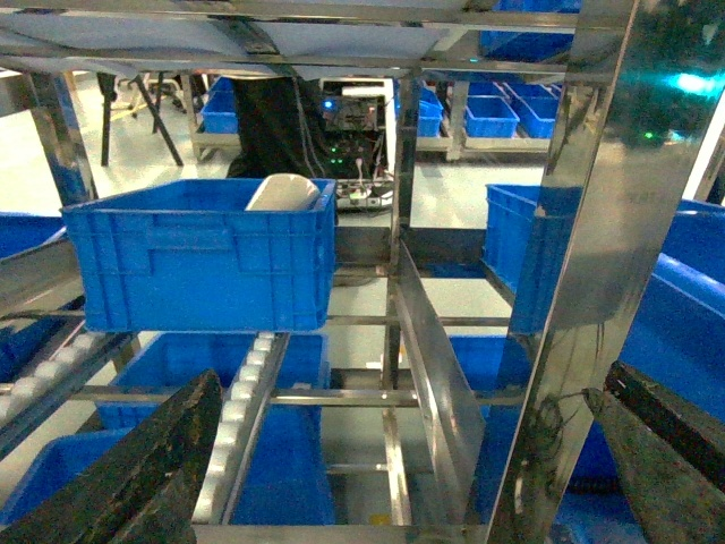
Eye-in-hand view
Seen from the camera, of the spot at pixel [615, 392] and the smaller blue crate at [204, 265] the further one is the smaller blue crate at [204, 265].
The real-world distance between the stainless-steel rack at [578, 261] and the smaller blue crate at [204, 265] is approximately 490 millimeters.
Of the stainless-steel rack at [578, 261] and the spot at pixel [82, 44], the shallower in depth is the stainless-steel rack at [578, 261].
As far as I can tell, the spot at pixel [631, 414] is 92 millimeters from the camera.
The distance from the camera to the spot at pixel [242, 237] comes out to 562 millimeters.
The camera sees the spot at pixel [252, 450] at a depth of 452 millimeters.
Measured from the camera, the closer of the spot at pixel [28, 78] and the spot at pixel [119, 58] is the spot at pixel [119, 58].
